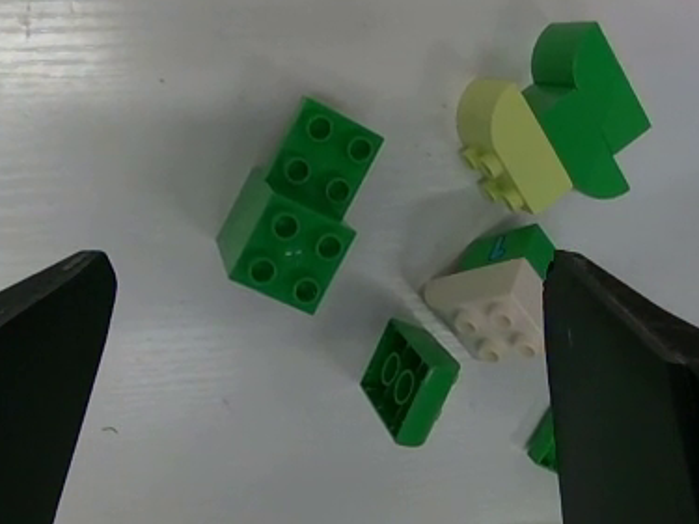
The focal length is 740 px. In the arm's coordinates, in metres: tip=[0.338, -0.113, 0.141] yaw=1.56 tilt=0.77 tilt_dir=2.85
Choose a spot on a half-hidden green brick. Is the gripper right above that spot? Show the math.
Half-hidden green brick: pixel (284, 250)
Where the gripper would land: (228, 184)
Error right in the picture: about 0.011 m
Error up in the picture: about -0.015 m
Picture right, in the arm's axes = (cos(yaw), sin(yaw)) = (cos(1.56), sin(1.56)) = (0.011, 1.000)
Picture up, in the arm's axes = (-sin(yaw), cos(yaw)) = (-1.000, 0.011)
Move = error right * picture right + error up * picture up = 0.011 * (0.011, 1.000) + (-0.015) * (-1.000, 0.011) = (0.015, 0.011) m
Target = tip + move = (0.338, -0.113) + (0.015, 0.011) = (0.353, -0.102) m
Length of the move = sqrt(0.015^2 + 0.011^2) = 0.019 m
Lined up (within 0.02 m)? 0.019 < 0.02, so yes
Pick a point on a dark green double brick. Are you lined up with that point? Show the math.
Dark green double brick: pixel (412, 372)
Where the gripper would land: (228, 184)
Error right in the picture: about 0.064 m
Error up in the picture: about -0.068 m
Picture right, in the arm's axes = (cos(yaw), sin(yaw)) = (cos(1.56), sin(1.56)) = (0.011, 1.000)
Picture up, in the arm's axes = (-sin(yaw), cos(yaw)) = (-1.000, 0.011)
Move = error right * picture right + error up * picture up = 0.064 * (0.011, 1.000) + (-0.068) * (-1.000, 0.011) = (0.069, 0.063) m
Target = tip + move = (0.338, -0.113) + (0.069, 0.063) = (0.407, -0.050) m
Length of the move = sqrt(0.069^2 + 0.063^2) = 0.093 m
Lined up (within 0.02 m)? 0.093 >= 0.02, so no
